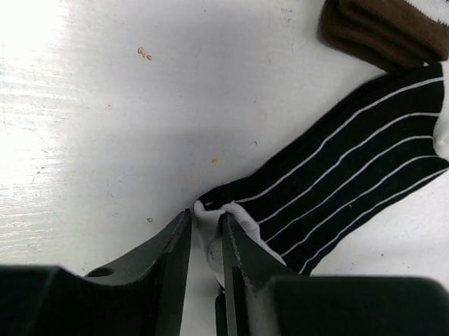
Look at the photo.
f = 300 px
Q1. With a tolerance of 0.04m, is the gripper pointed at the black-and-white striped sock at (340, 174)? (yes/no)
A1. no

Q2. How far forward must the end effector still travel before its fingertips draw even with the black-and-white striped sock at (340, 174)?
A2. The black-and-white striped sock at (340, 174) lies ahead of the gripper tips, along the gripper axis, by 0.9in.

